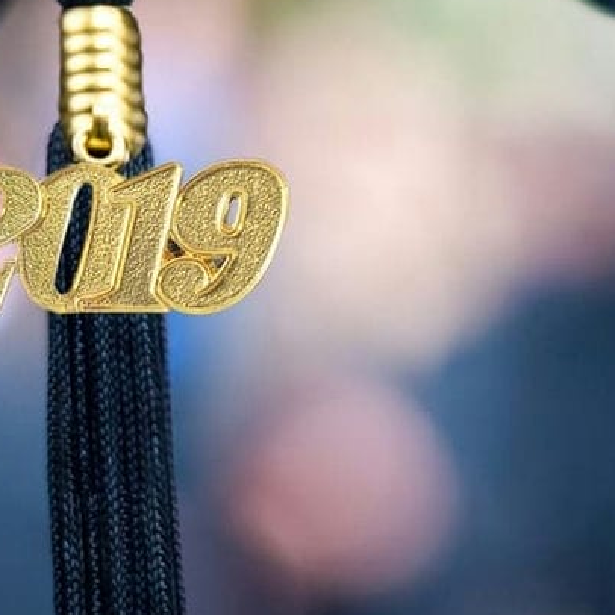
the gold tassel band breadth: 0.7 centimeters
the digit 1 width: 0.7 centimeters
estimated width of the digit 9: 1.0 centimeters
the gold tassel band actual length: 1.5 centimeters
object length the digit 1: 1.3 centimeters
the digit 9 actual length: 1.5 centimeters
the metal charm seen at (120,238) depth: 11.3 centimeters
